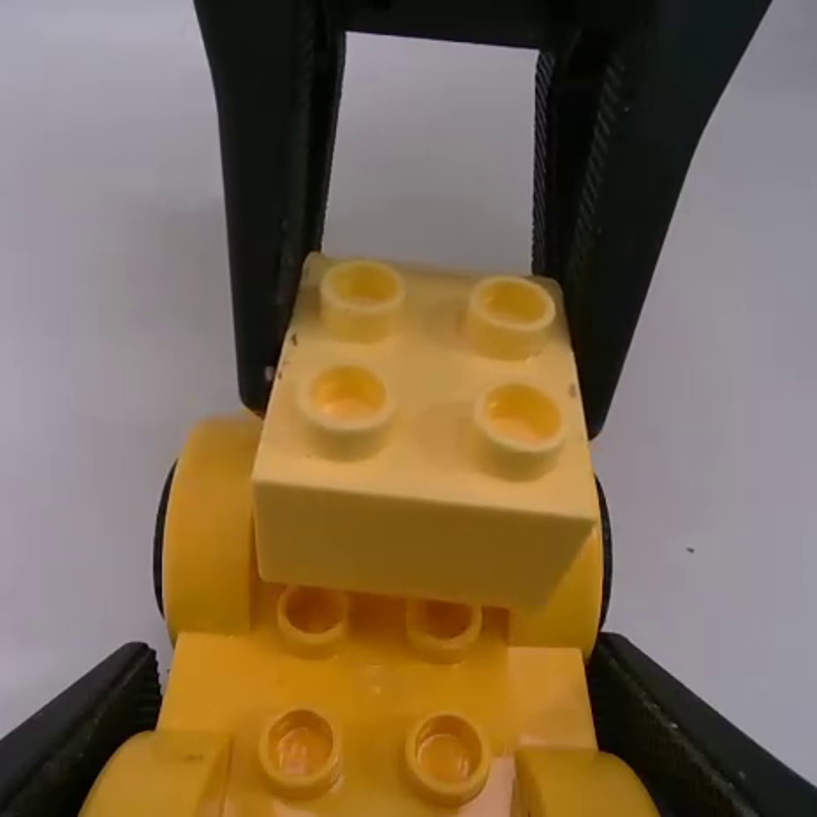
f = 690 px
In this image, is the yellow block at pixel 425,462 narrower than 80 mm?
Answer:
yes
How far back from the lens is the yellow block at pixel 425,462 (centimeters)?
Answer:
6.8
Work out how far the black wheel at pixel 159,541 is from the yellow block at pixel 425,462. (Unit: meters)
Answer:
0.043
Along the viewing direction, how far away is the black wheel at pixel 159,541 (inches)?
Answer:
3.6
